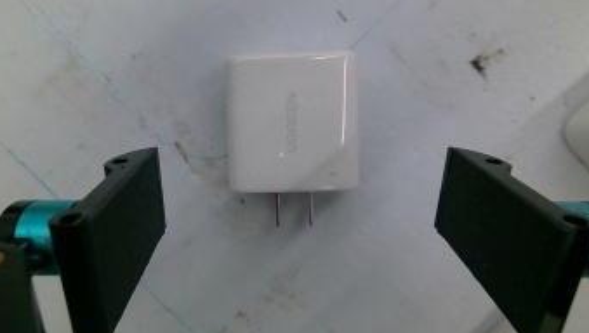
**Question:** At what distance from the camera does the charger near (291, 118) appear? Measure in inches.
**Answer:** 5.2 in

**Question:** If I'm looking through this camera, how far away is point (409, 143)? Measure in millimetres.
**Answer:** 158 mm

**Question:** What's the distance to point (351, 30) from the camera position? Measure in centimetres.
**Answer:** 15.3 cm

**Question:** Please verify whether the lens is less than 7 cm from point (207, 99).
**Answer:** no

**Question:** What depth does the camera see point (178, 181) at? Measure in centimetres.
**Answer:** 15.8 cm

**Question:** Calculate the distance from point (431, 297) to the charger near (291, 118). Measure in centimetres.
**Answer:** 9.9 cm

